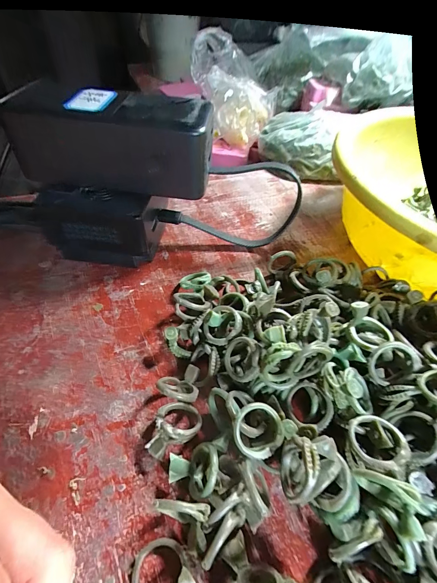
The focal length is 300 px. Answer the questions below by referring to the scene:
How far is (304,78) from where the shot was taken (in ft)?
1.471

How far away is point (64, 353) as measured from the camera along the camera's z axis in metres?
0.184

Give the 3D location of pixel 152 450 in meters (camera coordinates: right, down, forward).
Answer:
(-0.032, 0.078, 0.147)

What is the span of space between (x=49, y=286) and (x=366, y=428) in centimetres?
22.0

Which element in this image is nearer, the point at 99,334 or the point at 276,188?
the point at 99,334

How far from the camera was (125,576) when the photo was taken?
122mm

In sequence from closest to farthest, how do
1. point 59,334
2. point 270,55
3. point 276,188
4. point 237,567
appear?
1. point 237,567
2. point 59,334
3. point 276,188
4. point 270,55

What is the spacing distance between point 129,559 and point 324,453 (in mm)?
94

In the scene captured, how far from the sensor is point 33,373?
17.5 centimetres

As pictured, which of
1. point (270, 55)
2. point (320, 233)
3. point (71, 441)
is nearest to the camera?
point (71, 441)

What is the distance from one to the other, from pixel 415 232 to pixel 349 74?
0.308m

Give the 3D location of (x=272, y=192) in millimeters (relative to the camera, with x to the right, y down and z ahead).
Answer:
(57, -104, 315)

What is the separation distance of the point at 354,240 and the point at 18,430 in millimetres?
258

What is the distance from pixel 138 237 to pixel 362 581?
0.213 m

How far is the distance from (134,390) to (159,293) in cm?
7.3

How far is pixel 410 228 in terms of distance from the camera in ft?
0.537

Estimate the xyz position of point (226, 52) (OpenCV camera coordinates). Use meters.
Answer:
(0.010, -0.286, 0.358)

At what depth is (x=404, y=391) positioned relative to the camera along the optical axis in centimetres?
14.4

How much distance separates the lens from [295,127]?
1.103ft

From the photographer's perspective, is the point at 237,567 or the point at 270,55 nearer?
the point at 237,567

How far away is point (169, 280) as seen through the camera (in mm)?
229

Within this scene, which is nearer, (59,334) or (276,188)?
(59,334)

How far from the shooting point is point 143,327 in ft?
0.658
